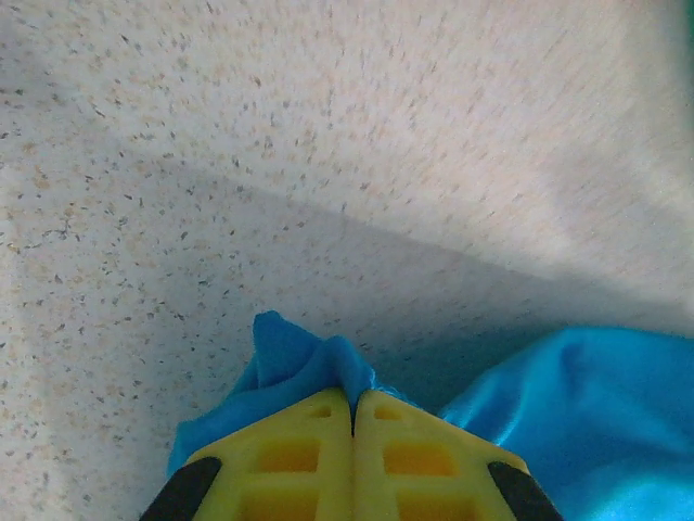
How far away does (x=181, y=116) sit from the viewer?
211 mm

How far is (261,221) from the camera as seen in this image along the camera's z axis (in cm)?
22.3

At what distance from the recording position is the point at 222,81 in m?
0.218

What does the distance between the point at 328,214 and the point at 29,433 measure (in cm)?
17.4

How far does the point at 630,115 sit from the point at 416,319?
0.234 m

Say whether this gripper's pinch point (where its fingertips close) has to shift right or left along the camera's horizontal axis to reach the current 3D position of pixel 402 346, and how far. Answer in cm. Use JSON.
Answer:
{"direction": "right", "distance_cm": 3.2}

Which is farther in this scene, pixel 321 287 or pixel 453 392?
pixel 453 392

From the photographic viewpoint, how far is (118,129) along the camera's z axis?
0.201 m

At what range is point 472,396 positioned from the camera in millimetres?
242

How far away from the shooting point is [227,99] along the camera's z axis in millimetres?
218

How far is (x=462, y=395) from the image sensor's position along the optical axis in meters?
0.245

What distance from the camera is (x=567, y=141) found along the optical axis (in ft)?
0.964

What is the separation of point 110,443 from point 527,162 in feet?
0.954

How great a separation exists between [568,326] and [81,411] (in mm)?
289

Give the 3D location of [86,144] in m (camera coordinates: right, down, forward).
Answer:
(-0.123, -0.054, 0.197)

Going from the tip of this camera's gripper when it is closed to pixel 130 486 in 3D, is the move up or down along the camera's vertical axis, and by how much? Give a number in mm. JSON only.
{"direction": "down", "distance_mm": 74}

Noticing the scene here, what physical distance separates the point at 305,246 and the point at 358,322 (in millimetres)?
53

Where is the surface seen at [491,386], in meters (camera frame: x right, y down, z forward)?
(0.085, 0.075, 0.247)

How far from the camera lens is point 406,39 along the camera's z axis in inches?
9.98

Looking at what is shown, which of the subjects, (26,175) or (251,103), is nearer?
(26,175)

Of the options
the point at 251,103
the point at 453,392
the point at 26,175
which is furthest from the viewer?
the point at 453,392

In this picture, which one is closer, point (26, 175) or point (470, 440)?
point (470, 440)

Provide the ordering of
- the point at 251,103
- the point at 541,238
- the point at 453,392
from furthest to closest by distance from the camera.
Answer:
the point at 541,238, the point at 453,392, the point at 251,103

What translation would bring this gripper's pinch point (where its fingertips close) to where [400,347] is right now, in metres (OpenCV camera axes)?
(0.030, 0.017, 0.155)

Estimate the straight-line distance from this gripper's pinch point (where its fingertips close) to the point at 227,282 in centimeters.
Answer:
14.0

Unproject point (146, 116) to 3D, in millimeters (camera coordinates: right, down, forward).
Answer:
(-98, -70, 205)

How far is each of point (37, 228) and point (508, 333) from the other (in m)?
0.267
